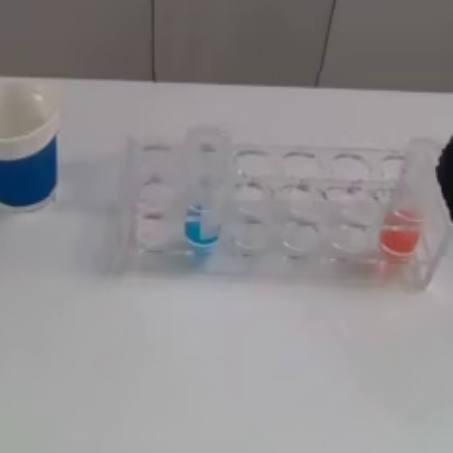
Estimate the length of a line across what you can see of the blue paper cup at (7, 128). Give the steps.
Physical size ≈ 10.3 cm
Edges: (4, 204), (9, 81)
Size in the image = √((9 - 4)² + (204 - 81)²) = 123 px
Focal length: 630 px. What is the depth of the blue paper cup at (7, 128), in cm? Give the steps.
Distance = focal length · physical size / size in the image = 630 · 10.3 / 123 = 52.8 cm
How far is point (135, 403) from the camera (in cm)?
41.3
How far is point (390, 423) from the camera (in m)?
0.40
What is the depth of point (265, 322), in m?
0.46
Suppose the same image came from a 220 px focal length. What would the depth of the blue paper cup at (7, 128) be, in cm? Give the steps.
Distance = focal length · physical size / size in the image = 220 · 10.3 / 123 = 18.4 cm
